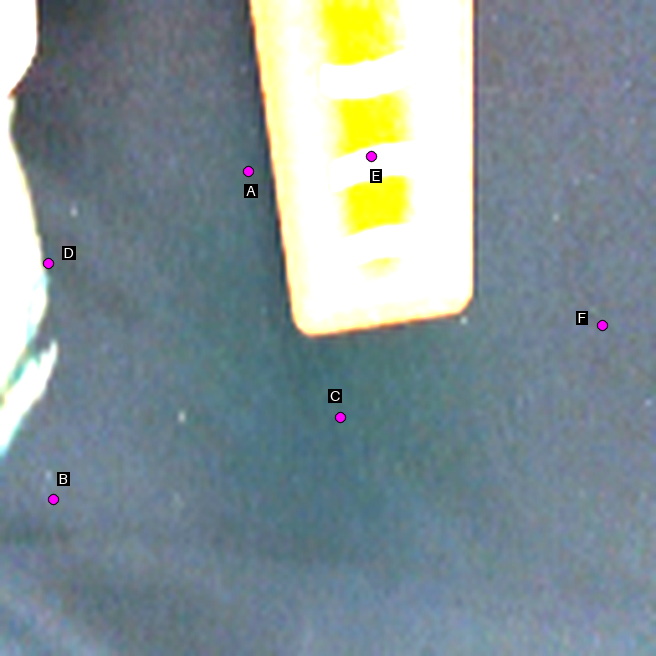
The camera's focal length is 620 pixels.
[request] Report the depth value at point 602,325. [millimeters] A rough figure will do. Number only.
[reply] 200
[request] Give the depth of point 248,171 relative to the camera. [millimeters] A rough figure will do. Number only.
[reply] 179
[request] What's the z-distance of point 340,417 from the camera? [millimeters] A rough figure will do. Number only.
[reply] 213
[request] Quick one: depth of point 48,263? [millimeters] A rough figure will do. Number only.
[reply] 189
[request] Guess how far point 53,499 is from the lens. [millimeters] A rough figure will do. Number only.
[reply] 224
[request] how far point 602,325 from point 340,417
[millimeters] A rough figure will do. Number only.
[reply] 87
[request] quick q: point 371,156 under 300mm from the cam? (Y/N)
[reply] Y
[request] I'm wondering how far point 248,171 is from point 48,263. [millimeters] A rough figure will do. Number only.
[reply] 65
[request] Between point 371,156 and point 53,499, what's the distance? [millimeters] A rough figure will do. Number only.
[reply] 152
